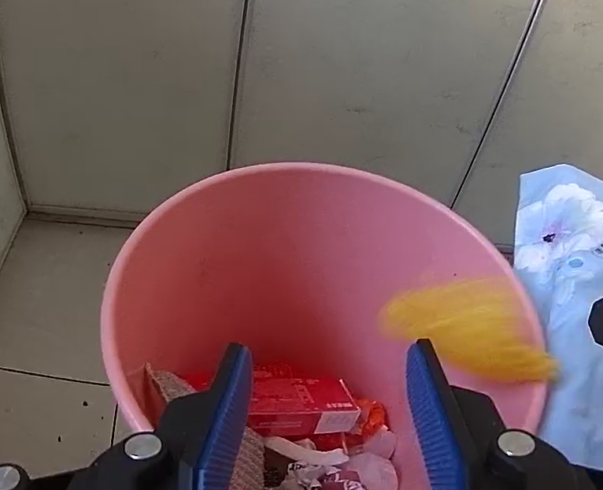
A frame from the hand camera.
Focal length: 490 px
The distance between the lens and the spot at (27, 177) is 74.8 cm.
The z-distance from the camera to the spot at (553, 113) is 69.3 cm.
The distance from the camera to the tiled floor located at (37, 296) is 72.0 cm.
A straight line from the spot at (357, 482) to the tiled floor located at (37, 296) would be 64.4 cm long.
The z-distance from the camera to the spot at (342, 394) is 37.1 cm.
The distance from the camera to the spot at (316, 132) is 72.0 cm.
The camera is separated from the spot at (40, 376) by 63.3 cm.
